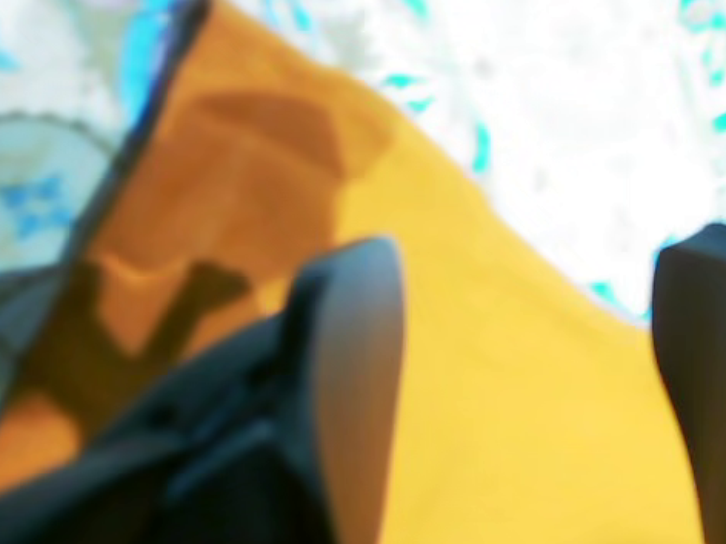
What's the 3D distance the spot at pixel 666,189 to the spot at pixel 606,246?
1.4 inches.

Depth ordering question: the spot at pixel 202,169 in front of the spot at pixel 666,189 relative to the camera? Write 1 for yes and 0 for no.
1

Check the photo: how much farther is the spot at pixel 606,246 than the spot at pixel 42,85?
2.6 inches.

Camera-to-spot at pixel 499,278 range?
9.1 inches.

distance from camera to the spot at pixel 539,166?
9.4 inches.

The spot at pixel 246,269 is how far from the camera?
7.8 inches.

